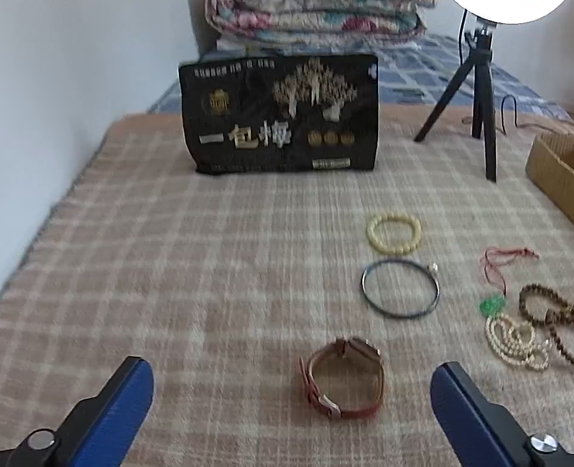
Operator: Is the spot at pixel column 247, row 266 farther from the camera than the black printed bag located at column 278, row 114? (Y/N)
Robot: N
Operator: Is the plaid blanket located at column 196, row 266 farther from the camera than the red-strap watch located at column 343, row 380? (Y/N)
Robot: Y
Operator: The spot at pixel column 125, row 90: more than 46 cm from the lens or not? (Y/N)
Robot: Y
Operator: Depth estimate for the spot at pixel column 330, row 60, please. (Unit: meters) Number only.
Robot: 0.395
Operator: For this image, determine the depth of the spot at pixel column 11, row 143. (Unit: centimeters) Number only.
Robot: 35.4
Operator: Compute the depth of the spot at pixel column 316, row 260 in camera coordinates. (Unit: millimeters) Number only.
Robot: 346
